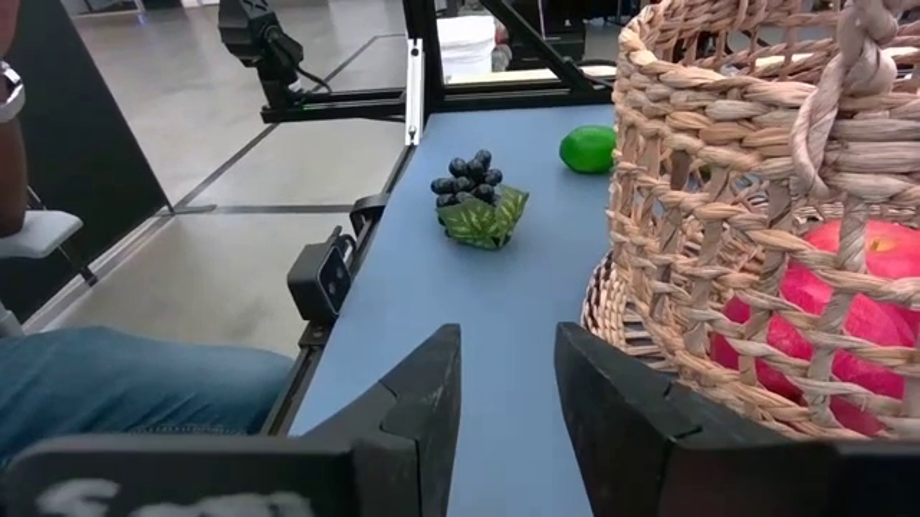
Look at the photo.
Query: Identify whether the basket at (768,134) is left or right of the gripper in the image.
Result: right
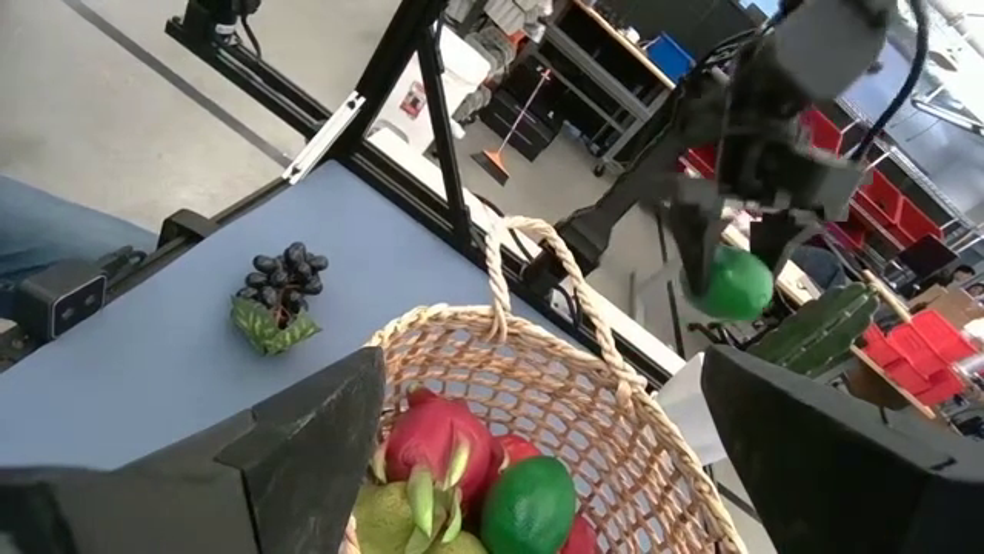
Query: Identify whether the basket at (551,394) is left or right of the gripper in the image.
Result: right
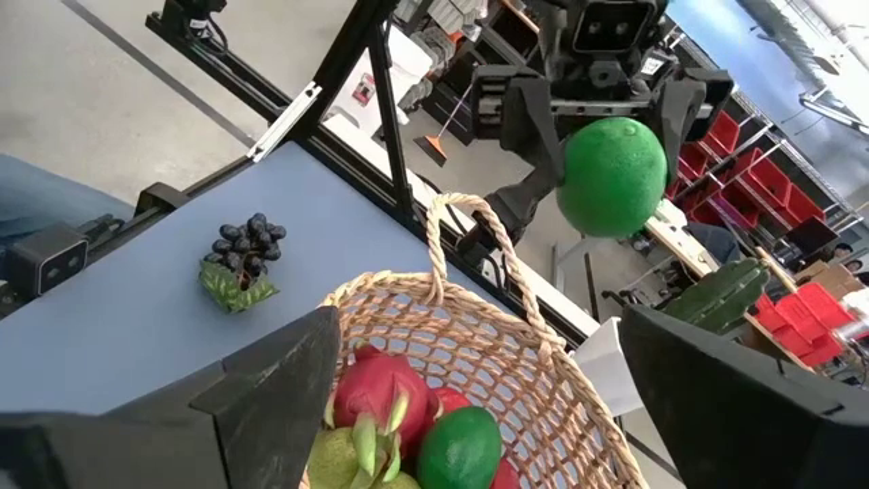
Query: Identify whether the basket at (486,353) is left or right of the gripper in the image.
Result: right
